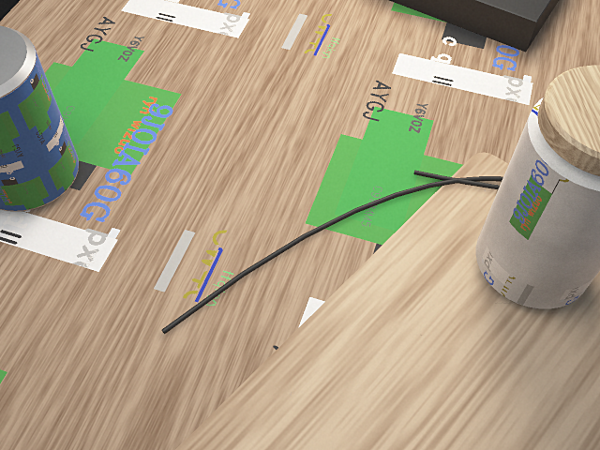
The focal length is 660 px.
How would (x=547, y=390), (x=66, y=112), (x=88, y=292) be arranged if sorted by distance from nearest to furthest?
(x=547, y=390), (x=88, y=292), (x=66, y=112)

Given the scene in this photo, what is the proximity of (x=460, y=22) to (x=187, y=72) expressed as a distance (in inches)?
9.76

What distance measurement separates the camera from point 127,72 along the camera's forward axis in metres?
0.555

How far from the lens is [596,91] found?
1.108 feet

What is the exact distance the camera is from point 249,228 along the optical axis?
0.464 metres

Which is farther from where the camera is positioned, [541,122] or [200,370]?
[200,370]

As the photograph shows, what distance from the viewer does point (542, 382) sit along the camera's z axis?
0.400m

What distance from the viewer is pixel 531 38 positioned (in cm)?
56.6

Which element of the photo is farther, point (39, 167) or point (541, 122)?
point (39, 167)

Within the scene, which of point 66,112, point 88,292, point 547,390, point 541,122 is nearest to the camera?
point 541,122

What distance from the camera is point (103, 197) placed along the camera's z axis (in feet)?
1.568

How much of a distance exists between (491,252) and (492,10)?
0.254 m

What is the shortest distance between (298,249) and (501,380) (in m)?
0.155

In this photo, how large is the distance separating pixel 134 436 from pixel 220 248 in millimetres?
135

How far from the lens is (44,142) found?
0.433 m

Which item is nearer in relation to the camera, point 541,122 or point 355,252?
point 541,122

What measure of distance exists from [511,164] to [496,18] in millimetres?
243

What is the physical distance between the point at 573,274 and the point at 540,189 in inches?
2.77

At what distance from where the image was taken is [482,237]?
1.416 feet

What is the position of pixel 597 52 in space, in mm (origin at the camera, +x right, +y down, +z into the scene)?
(262, -152, 578)

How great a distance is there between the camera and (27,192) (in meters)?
0.451

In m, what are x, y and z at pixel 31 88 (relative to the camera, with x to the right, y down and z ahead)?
(-0.165, -0.084, 0.403)

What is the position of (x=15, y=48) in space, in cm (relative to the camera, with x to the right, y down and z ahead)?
(-17.6, -10.9, 40.6)
